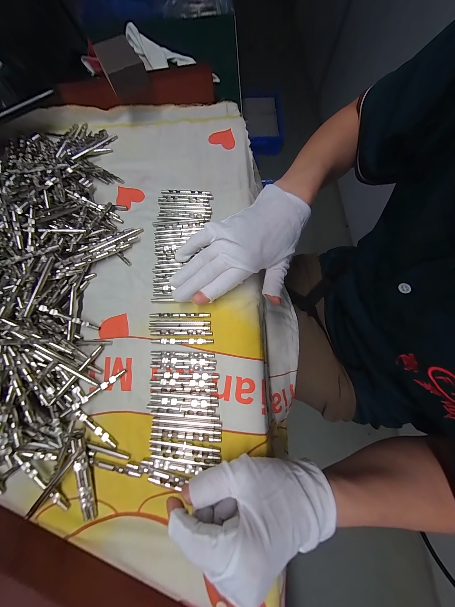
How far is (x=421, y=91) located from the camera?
0.191 metres

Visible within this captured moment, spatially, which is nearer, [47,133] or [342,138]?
[342,138]

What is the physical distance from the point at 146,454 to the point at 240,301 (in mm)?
177

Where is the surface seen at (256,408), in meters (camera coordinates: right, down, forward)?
(0.029, 0.106, 0.202)

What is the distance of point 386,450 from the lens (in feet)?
0.752

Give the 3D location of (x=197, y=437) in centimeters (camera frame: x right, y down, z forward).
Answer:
(-2.9, 13.0, 19.3)

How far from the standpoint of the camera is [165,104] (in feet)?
1.024

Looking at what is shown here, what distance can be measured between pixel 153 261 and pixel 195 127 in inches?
9.09

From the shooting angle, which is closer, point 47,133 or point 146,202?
point 146,202

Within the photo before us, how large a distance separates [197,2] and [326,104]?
851mm

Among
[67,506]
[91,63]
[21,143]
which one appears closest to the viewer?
[67,506]

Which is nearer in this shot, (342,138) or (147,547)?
(147,547)

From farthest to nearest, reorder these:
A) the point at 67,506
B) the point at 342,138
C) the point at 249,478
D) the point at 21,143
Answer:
the point at 21,143
the point at 342,138
the point at 67,506
the point at 249,478

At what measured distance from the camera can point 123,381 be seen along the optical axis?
211mm

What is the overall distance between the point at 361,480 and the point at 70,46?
2.289 feet

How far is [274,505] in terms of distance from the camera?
0.145 meters

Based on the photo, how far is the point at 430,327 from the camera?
0.553 feet

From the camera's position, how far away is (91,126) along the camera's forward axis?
315 mm

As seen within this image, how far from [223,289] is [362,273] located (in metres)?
0.187

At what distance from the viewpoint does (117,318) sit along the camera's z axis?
0.231 meters

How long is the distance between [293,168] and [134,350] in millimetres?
279

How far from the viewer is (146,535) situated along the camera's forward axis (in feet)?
0.564

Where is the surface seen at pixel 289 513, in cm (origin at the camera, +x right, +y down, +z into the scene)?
(4.5, 15.3, 14.6)
